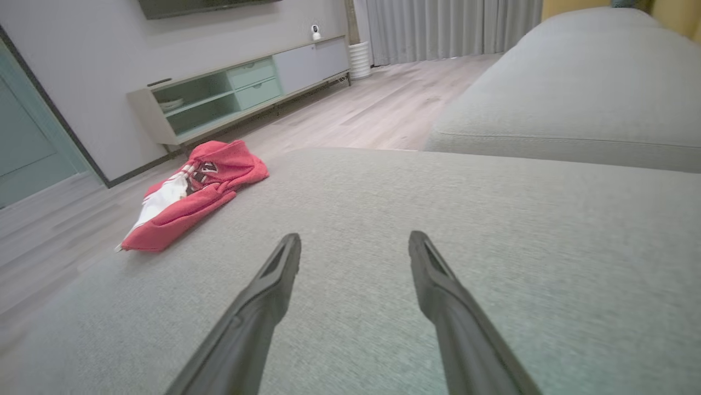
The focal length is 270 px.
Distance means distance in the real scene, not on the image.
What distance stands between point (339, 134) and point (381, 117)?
34.8 cm

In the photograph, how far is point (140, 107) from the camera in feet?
5.74

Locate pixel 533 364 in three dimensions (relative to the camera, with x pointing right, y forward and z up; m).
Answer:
(0.087, 0.126, -0.069)

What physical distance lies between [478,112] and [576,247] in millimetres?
416

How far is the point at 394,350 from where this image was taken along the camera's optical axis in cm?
14.8

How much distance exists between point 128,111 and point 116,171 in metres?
0.42

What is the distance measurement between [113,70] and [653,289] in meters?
2.50

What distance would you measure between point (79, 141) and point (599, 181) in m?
2.43

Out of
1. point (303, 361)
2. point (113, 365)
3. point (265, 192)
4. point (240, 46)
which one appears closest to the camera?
point (303, 361)

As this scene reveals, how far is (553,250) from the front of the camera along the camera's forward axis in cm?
17.5

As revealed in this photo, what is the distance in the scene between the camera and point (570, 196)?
22.0 centimetres

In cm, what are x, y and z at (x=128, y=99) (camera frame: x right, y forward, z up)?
(-149.4, 175.9, 81.0)

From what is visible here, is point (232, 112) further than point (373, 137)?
Yes

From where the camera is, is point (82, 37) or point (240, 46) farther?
point (240, 46)

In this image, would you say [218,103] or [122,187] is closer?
[122,187]

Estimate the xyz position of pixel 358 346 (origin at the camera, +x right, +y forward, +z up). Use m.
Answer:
(0.004, 0.155, -0.073)

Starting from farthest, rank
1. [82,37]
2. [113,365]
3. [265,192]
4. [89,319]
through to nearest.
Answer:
[82,37] > [265,192] > [89,319] > [113,365]

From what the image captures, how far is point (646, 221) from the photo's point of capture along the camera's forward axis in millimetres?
179

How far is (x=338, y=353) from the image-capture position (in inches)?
6.13

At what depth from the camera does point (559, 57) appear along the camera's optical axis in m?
0.67

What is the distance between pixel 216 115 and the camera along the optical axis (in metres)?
2.02

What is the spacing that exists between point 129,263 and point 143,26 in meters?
2.27

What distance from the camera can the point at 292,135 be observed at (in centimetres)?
186.6
